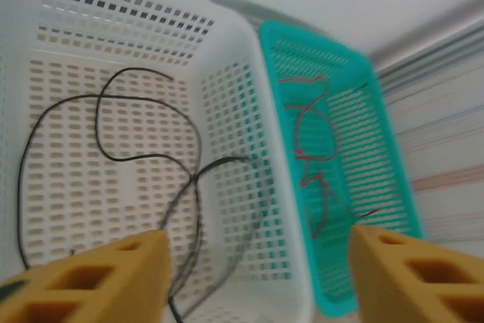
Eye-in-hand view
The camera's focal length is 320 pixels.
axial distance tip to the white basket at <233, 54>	12.3 in.
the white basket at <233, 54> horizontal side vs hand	Left.
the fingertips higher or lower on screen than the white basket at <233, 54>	Lower.
